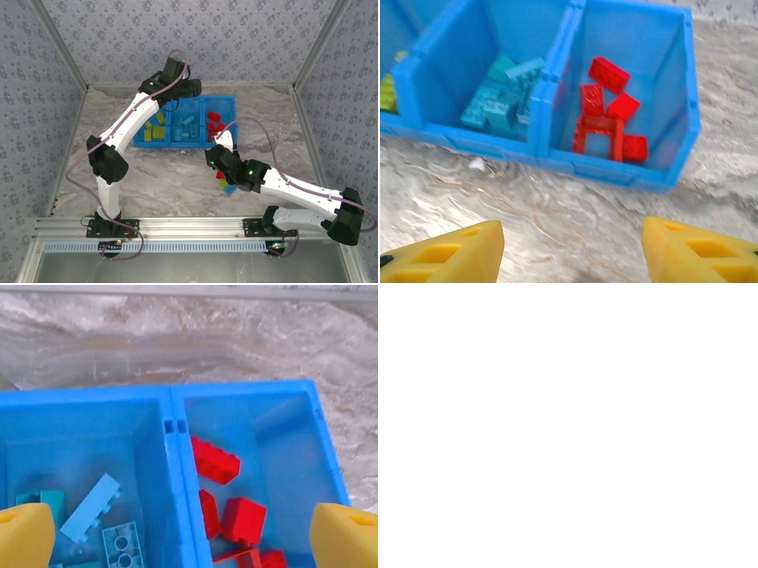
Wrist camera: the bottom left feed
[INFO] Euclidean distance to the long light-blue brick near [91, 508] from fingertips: 23.6 centimeters
